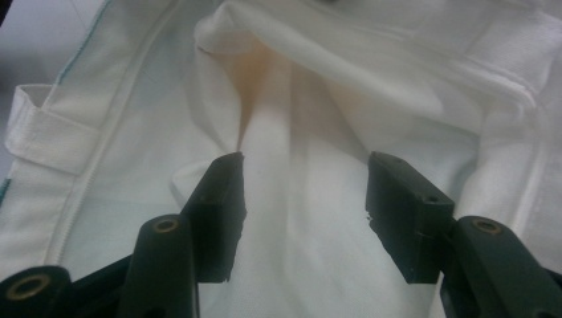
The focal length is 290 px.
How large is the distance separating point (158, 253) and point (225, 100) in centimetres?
16.1

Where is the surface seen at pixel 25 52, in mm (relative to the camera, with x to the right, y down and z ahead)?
(-262, -110, 295)

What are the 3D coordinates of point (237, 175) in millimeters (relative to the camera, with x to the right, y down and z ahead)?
(-13, 5, 90)

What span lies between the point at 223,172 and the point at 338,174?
0.123m

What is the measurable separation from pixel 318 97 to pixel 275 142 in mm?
51

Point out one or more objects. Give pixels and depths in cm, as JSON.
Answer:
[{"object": "bag", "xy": [277, 133], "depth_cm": 20.0}]

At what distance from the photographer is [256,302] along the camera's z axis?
0.163 m

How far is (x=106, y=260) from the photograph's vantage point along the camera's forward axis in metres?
0.181

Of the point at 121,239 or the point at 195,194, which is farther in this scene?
the point at 121,239

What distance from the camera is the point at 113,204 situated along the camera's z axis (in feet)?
0.655

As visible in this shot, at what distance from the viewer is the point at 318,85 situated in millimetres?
217

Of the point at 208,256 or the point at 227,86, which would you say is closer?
the point at 208,256

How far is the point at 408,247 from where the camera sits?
75mm

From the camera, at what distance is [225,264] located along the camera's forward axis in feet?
0.249

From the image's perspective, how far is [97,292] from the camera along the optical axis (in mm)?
59

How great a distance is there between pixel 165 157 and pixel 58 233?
0.270 ft

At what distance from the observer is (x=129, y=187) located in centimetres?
20.5
